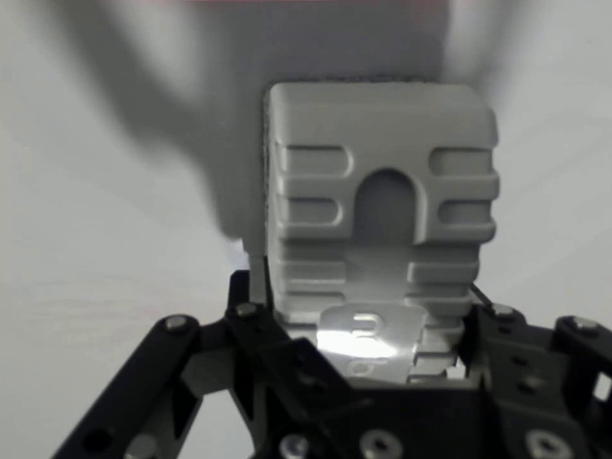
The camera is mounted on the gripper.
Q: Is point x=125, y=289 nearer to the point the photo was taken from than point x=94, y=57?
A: no
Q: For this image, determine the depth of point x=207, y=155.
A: 14.2 centimetres.
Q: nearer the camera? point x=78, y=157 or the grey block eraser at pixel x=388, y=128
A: The grey block eraser at pixel x=388, y=128 sits closer.
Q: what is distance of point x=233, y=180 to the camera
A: Estimated at 15.0 centimetres.
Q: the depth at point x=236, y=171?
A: Its depth is about 14.8 centimetres.
